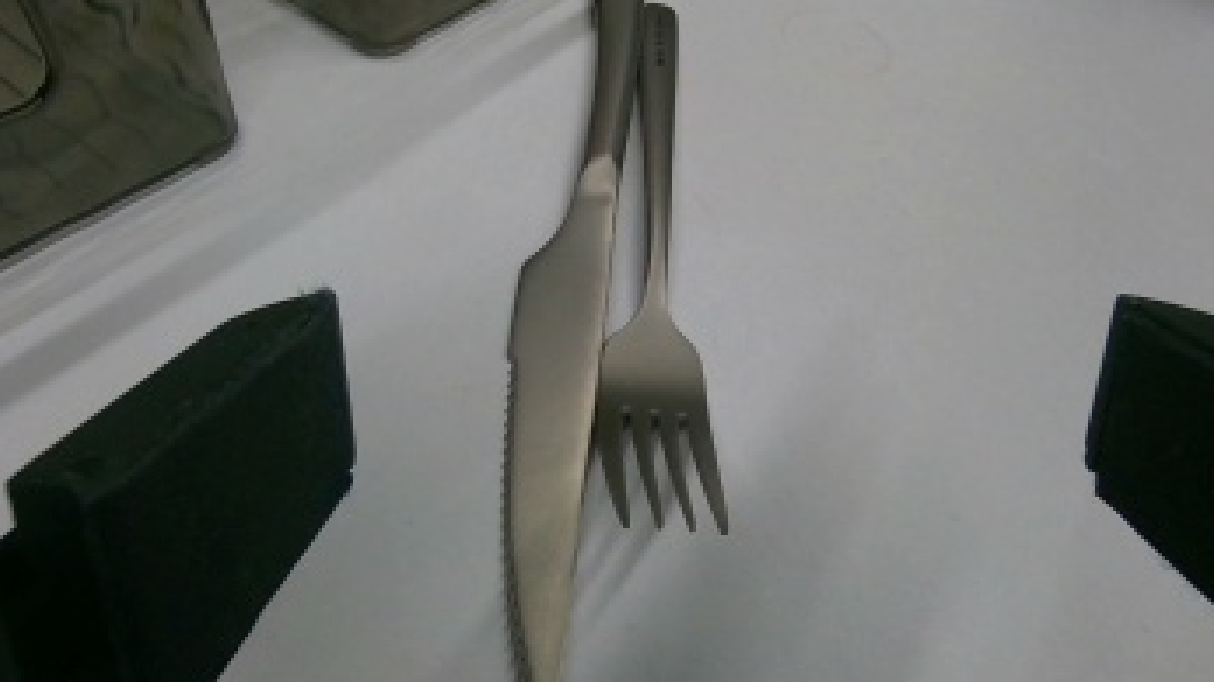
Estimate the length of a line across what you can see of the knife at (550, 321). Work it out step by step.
Actual span ≈ 1.9 cm
Endpoints: (516, 317), (602, 328)
Span in pixels = √((602 − 516)² + (328 − 317)²) = 87 px
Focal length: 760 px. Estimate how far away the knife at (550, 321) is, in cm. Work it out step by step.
Depth = focal length × actual span ÷ span in pixels = 760 × 1.9 ÷ 87 = 16.6 cm
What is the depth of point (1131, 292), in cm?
21.9
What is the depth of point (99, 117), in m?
0.156
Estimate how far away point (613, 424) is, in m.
0.156
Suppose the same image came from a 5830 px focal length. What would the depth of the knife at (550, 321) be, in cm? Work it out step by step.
Depth = focal length × actual span ÷ span in pixels = 5830 × 1.9 ÷ 87 = 127.3 cm
